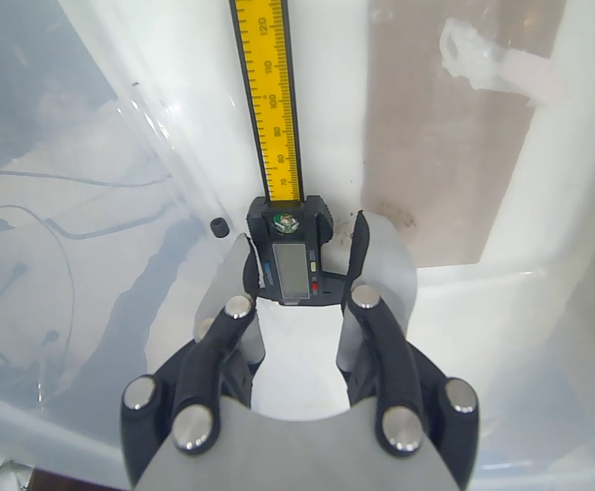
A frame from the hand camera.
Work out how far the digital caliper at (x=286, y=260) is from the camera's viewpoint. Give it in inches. 4.8
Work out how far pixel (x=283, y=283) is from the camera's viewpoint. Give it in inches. 5.1
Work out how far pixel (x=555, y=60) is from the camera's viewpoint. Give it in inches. 3.2
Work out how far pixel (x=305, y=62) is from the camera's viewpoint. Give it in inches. 3.5
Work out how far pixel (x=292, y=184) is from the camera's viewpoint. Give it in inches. 4.2
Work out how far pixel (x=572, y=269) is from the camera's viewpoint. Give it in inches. 5.8
